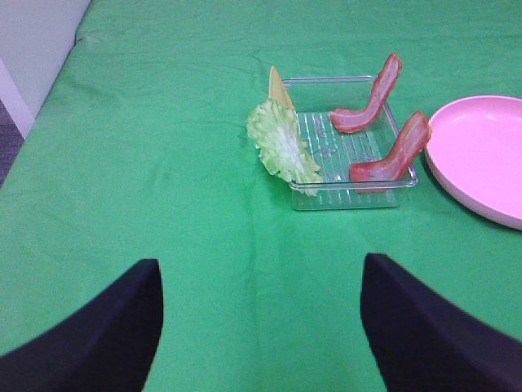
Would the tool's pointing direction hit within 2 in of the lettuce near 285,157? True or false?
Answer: False
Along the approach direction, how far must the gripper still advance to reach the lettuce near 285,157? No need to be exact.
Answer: 12 in
